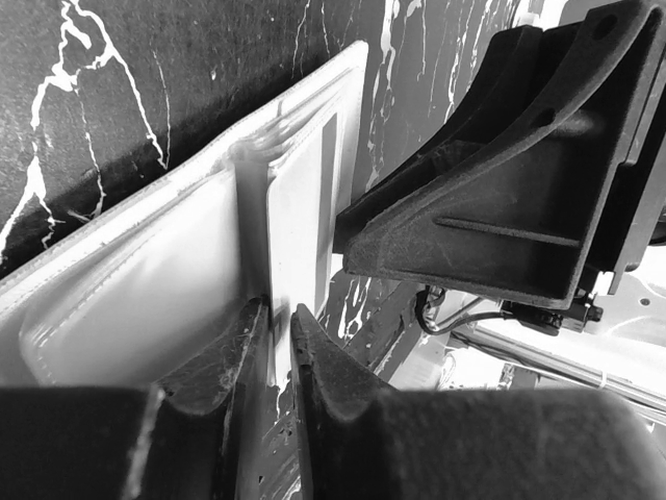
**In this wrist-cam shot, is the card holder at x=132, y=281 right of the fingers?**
No.

